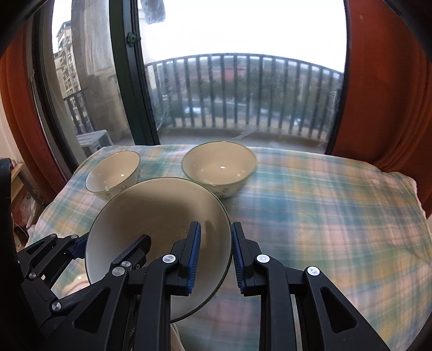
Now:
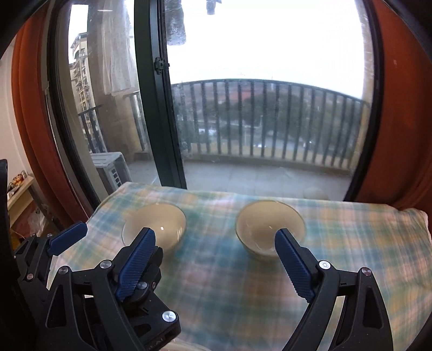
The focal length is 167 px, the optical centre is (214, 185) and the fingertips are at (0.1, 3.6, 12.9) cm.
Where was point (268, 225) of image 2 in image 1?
[220, 165]
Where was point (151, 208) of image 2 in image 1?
[115, 156]
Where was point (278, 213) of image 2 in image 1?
[230, 153]
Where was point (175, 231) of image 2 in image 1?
[130, 173]
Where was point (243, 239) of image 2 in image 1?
[192, 174]
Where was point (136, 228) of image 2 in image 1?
[100, 174]
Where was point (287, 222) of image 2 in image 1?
[240, 160]
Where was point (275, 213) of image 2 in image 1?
[227, 153]
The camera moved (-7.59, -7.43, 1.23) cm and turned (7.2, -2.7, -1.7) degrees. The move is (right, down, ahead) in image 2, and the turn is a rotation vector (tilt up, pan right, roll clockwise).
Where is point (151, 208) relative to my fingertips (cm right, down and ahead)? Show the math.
In image 1: (115, 156)
Lens distortion: too large to triangulate
Depth ≈ 32.2 cm
Right of the camera ≈ -12.9 cm
Down from the camera ≈ 4.7 cm
Offset = (right, down, depth) - fingertips = (-12.9, 4.7, 32.2) - (0.1, 3.6, 12.9) = (-13.0, 1.1, 19.3) cm
Is that point where the fingertips would close? no
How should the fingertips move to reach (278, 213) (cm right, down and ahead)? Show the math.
In image 1: (230, 153)
Lens distortion: too large to triangulate
Depth ≈ 30.3 cm
Right of the camera ≈ 12.4 cm
Down from the camera ≈ 5.5 cm
Offset = (right, down, depth) - fingertips = (12.4, 5.5, 30.3) - (0.1, 3.6, 12.9) = (12.3, 1.9, 17.4) cm
Is that point where the fingertips would close? no
